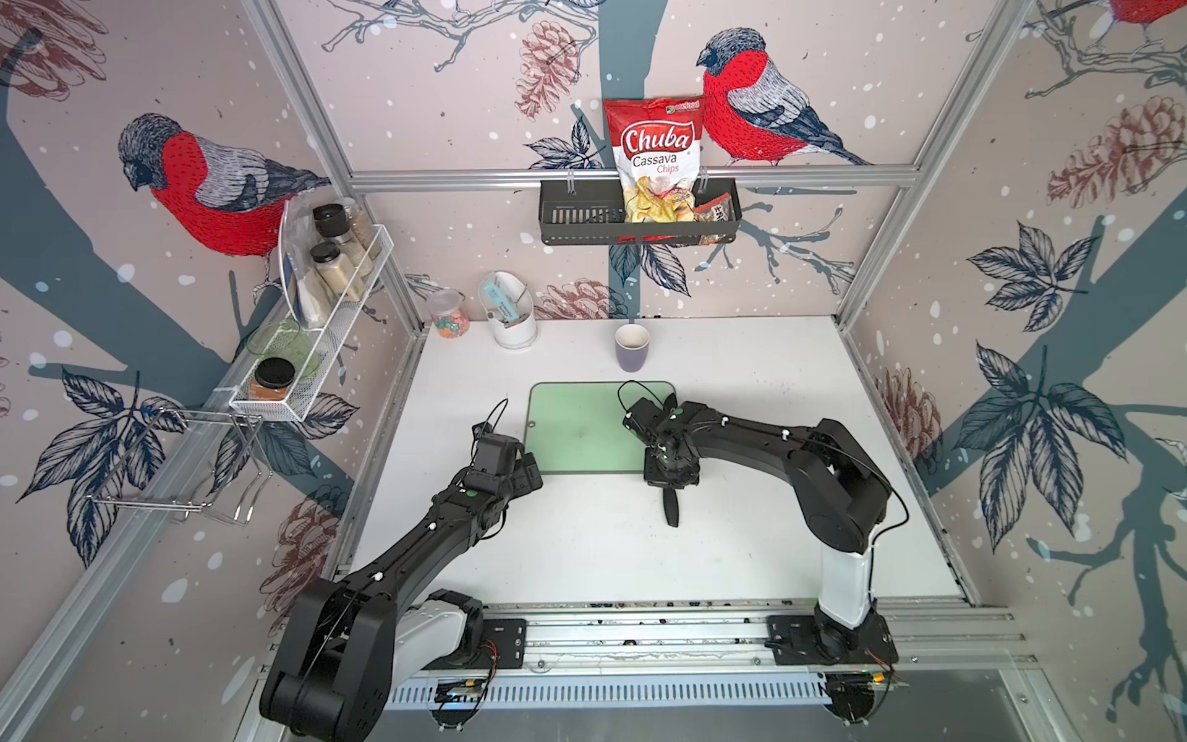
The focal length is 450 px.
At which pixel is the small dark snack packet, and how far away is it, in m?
(722, 209), 0.876 m
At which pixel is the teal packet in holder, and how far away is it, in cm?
(506, 307), 106.1 cm
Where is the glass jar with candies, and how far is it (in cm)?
(449, 310), 114.8 cm
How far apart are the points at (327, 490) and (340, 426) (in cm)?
13.0
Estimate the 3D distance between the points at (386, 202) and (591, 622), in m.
0.945
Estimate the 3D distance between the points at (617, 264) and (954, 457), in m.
0.837
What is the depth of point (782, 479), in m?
0.551
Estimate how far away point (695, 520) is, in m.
0.871
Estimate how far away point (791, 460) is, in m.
0.524
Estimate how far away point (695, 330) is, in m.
1.219
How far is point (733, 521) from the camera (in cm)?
87.4
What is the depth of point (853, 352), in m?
1.217
